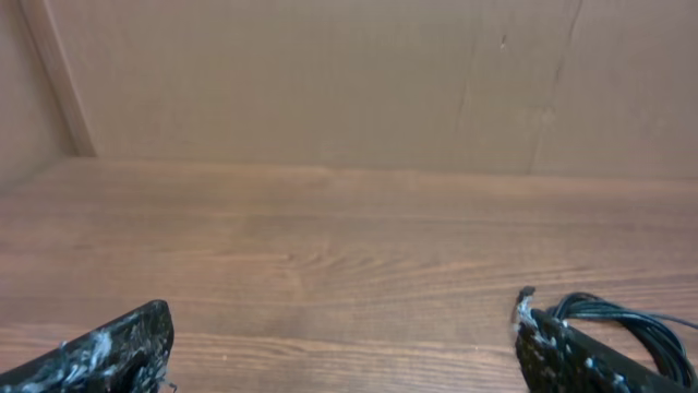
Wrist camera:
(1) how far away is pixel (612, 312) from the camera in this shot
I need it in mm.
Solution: 357 mm
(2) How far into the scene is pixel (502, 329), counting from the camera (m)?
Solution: 0.353 m
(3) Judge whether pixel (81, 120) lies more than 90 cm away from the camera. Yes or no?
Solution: no
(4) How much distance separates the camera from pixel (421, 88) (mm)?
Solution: 590 mm
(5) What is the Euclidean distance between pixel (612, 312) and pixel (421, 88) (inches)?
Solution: 16.0 in
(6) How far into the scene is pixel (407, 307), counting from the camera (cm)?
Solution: 37.5 cm
